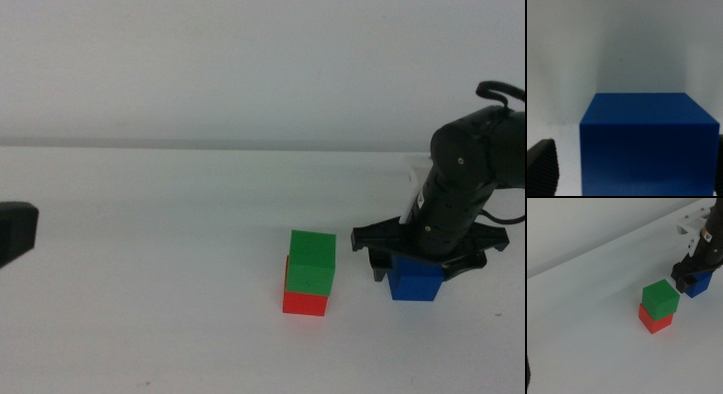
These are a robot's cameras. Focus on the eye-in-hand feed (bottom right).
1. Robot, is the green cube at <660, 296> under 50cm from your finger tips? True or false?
True
